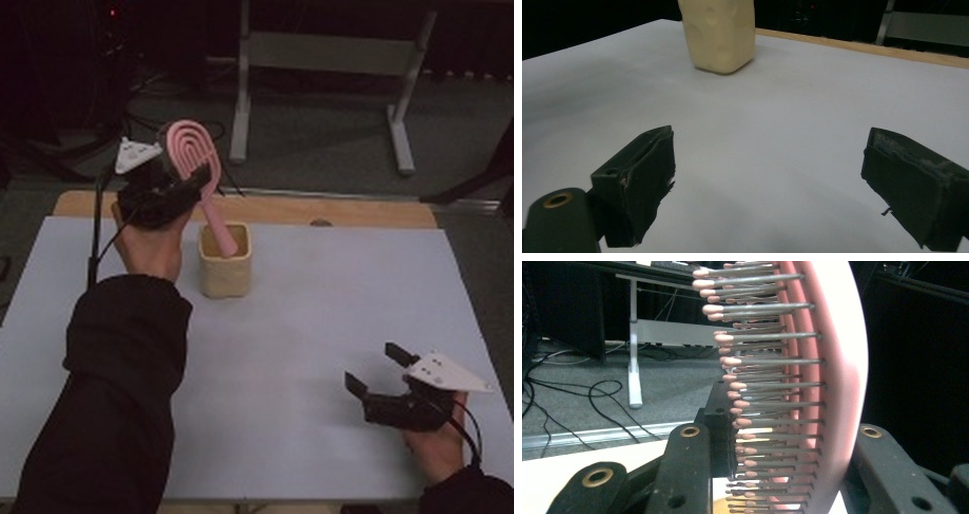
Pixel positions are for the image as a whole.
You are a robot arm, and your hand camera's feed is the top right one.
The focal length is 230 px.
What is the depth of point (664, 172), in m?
0.082
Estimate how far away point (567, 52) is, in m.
0.470
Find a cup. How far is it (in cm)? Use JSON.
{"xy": [719, 34], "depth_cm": 29.1}
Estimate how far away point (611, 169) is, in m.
0.061
